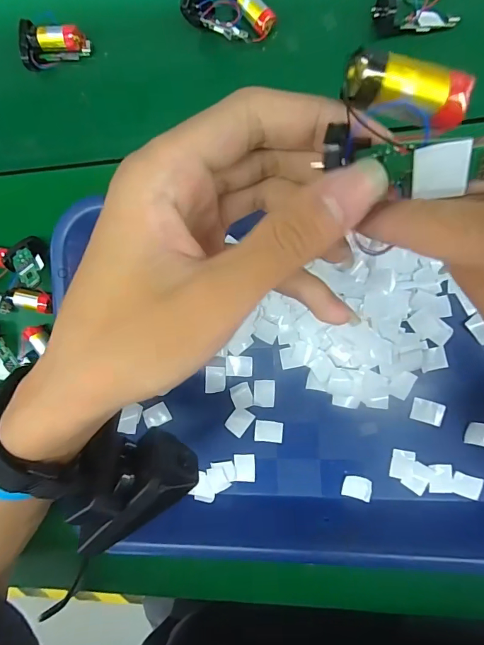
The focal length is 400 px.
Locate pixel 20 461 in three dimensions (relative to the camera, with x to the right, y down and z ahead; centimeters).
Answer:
(-9.0, 5.6, 15.6)

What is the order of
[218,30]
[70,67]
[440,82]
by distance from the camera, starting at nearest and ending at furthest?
[440,82]
[218,30]
[70,67]

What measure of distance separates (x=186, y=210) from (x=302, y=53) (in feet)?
0.779

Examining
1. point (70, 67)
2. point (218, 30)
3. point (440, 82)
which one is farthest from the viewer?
point (70, 67)

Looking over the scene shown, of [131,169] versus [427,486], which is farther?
[427,486]

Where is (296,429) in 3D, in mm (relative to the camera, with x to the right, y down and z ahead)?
(40, 79, 293)

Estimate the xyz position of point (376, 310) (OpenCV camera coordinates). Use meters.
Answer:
(0.092, -0.008, 0.281)

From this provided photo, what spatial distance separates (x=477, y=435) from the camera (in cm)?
28.0

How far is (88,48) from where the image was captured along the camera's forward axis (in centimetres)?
30.2

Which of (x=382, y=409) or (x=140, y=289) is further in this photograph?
(x=382, y=409)

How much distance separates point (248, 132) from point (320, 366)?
7.45 inches

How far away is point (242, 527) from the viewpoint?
0.294 m

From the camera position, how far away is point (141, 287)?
0.121m

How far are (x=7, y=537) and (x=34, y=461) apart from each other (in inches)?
4.19

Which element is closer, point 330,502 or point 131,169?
point 131,169

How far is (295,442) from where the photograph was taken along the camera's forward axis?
29.4 cm

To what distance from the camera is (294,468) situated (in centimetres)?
29.6

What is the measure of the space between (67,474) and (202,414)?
13.7cm

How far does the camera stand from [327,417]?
289 mm

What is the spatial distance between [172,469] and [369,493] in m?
0.171

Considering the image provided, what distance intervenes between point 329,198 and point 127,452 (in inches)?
5.64

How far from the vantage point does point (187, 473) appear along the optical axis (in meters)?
0.186

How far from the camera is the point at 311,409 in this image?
290mm
